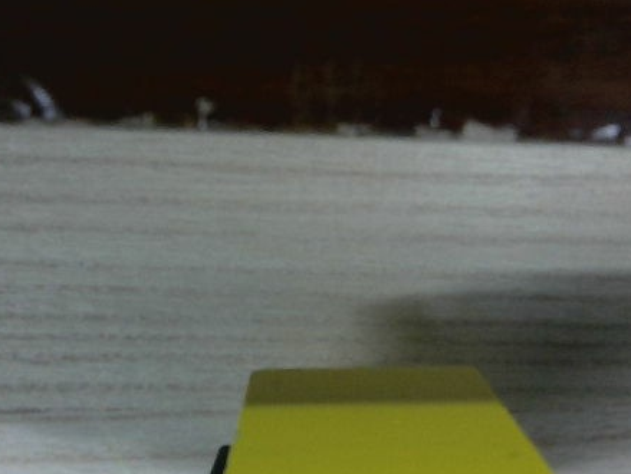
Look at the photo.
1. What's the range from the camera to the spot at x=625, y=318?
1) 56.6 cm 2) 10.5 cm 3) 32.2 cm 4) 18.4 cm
4
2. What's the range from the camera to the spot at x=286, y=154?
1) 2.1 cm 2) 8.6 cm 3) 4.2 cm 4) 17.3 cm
4
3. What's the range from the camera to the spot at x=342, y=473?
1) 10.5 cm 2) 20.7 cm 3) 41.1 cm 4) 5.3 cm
1
